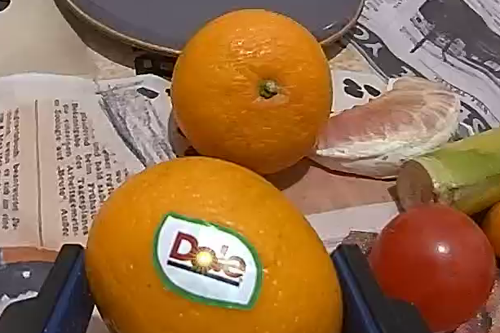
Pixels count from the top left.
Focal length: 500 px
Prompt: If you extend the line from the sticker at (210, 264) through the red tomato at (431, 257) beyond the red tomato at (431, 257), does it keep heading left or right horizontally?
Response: right

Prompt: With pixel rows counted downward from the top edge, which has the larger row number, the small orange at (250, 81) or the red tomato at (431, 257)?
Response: the red tomato

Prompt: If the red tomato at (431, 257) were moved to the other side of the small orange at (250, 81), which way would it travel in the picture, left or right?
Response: left

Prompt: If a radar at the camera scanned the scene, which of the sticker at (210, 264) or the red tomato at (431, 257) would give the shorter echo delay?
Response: the sticker

